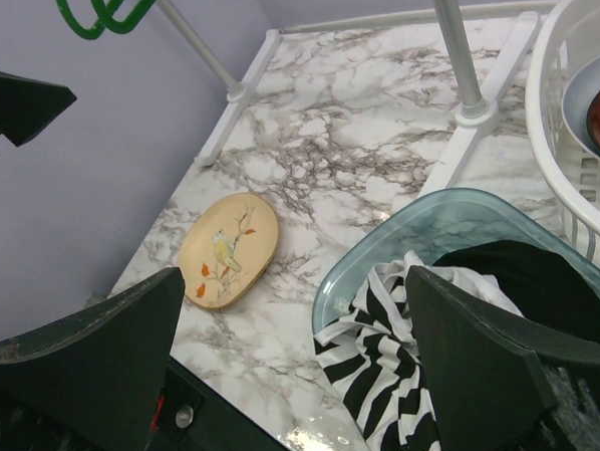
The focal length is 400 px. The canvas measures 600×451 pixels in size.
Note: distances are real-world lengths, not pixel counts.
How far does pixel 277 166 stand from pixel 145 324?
0.609 meters

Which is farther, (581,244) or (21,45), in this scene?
(21,45)

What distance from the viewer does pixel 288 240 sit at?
2.021 feet

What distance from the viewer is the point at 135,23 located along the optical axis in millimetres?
542

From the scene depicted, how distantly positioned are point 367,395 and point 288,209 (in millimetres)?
348

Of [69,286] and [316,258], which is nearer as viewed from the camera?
[316,258]

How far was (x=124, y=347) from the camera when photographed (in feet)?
0.339

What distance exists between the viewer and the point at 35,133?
332 millimetres

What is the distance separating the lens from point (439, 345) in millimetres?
111

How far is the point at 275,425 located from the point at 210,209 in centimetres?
37.8

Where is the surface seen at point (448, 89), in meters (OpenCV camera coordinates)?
(0.230, -0.209, 0.600)

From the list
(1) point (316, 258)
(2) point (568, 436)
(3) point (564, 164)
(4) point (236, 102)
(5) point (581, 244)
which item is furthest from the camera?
(4) point (236, 102)

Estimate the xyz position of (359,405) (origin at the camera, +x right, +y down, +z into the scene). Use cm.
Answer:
(5.6, 16.8, 36.6)

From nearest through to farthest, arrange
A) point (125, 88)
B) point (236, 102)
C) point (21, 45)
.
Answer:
1. point (21, 45)
2. point (125, 88)
3. point (236, 102)

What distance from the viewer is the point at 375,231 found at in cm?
45.0

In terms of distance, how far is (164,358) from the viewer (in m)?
0.130

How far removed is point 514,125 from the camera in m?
0.516

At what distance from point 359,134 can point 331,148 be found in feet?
0.171

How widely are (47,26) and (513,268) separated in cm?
75.2

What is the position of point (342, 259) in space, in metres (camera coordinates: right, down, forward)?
(0.049, 0.039, 0.454)

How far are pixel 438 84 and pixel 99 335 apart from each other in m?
0.638

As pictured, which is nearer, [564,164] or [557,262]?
[557,262]

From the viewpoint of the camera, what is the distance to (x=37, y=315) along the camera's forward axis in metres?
0.730
